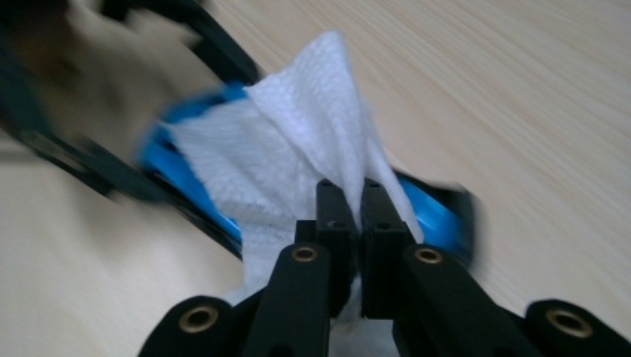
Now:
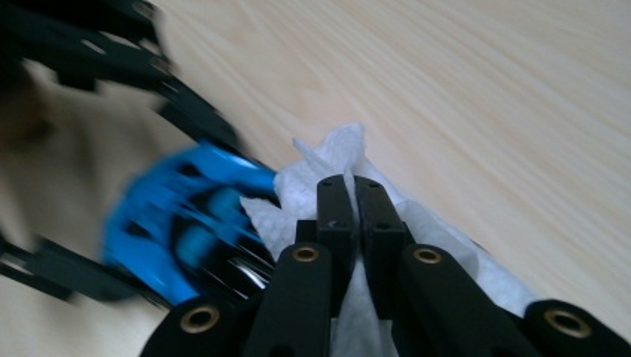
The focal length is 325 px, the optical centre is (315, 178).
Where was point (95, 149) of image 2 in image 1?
[123, 89]
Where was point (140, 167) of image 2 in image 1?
[166, 105]
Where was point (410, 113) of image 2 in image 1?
[413, 72]
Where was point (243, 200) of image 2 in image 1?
moved
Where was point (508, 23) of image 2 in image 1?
[500, 2]
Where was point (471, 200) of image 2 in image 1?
[467, 142]
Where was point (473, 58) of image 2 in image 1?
[469, 30]
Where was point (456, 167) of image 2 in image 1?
[454, 116]
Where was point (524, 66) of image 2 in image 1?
[514, 38]
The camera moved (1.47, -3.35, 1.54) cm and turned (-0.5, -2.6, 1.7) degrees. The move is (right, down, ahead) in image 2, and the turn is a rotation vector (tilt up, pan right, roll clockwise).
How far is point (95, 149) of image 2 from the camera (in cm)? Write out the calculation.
Same point in image 1: (123, 89)
Lens distortion: small
With the camera's turn undone = (123, 89) rotated by (0.5, 2.6, -1.7) degrees = (139, 94)
Disparity in y = 94 - 149 = -55 px
Pixels from centre = 94 - 178 = -84 px
Depth = (focal length × move down - pixels from centre × move ahead) / disparity = (325 × (-3.35) - (-84) × 1.54) / (-55) = (-1088.75 - (-129.36)) / (-55) = -959.39 / (-55) = 17.4 cm
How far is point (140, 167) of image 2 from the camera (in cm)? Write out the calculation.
Same point in image 1: (166, 105)
Lens distortion: small
With the camera's turn undone = (166, 105) rotated by (0.5, 2.6, -1.7) degrees = (181, 108)
Disparity in y = 108 - 167 = -59 px
Pixels from centre = 108 - 178 = -70 px
Depth = (focal length × move down - pixels from centre × move ahead) / disparity = (325 × (-3.35) - (-70) × 1.54) / (-59) = (-1088.75 - (-107.8)) / (-59) = -980.95 / (-59) = 16.6 cm
